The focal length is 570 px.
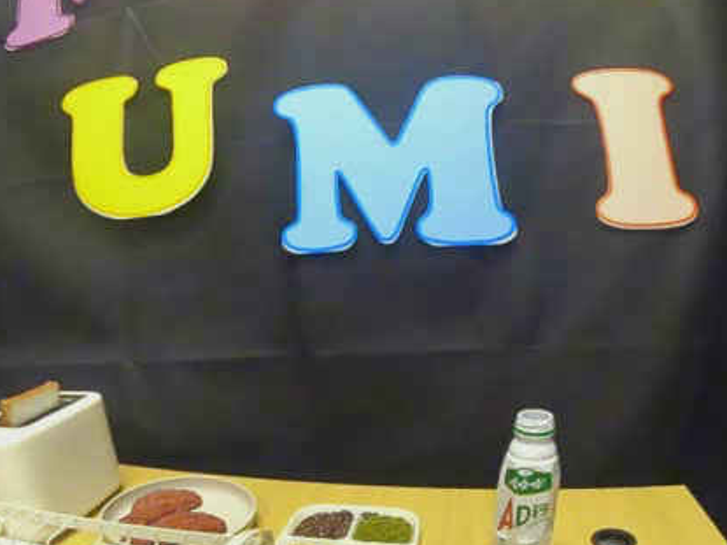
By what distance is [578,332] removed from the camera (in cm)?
79.8

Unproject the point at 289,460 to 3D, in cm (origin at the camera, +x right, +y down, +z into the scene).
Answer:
(-11.5, 33.4, 84.7)

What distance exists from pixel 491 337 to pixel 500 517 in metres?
0.37

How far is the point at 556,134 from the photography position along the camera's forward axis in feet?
2.65

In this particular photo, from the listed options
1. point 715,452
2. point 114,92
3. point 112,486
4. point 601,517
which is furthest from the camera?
point 114,92

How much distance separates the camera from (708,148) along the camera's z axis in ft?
2.51

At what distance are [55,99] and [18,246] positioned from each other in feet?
1.03

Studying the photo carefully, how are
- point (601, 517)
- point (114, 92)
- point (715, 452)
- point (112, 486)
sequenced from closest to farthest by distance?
1. point (601, 517)
2. point (112, 486)
3. point (715, 452)
4. point (114, 92)

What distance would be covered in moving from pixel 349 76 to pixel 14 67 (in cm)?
64.7

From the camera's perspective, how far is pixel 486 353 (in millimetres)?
818

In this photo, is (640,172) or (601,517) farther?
(640,172)

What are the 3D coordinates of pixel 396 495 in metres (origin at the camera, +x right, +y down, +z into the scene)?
(0.048, 0.338, 0.711)

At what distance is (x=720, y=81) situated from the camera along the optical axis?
0.76 metres

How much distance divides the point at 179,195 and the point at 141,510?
0.54 meters

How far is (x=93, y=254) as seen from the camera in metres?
0.88

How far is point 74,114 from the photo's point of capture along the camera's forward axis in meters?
0.89

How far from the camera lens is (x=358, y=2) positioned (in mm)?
841

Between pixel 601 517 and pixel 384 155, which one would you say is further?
pixel 384 155

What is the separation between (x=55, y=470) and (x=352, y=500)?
385mm

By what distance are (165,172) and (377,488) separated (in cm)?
63.9

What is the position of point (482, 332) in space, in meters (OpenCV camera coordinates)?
(0.174, 0.095, 0.819)

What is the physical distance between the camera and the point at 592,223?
2.617 ft

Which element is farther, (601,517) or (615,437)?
(615,437)
